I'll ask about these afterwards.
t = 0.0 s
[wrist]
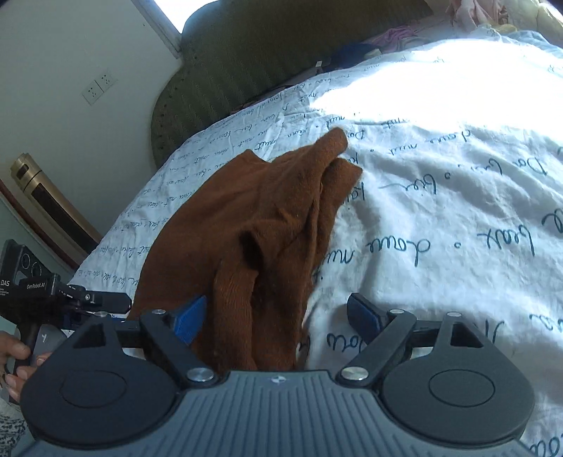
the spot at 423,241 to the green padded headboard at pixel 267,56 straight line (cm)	125.3
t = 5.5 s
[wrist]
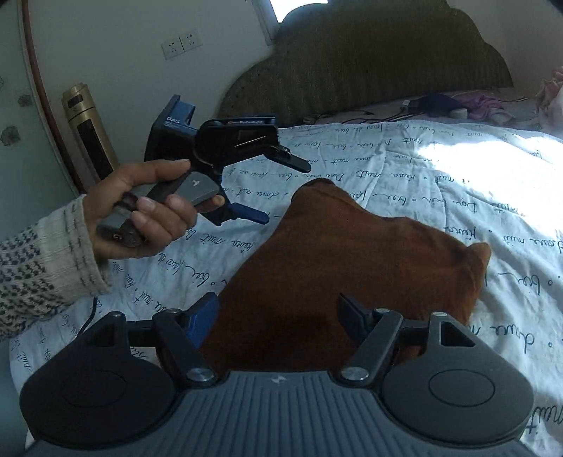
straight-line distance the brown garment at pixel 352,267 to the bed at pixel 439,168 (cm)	30.2
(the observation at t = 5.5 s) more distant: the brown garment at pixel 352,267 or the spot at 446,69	spot at 446,69
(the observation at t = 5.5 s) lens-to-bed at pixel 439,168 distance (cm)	37.2
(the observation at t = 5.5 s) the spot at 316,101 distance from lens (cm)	108.2
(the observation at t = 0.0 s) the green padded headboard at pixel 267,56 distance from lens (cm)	105.3
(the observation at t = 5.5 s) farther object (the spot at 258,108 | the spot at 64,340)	spot at 258,108
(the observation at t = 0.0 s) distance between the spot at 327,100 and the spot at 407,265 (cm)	39.1
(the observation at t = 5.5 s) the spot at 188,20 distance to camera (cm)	83.2
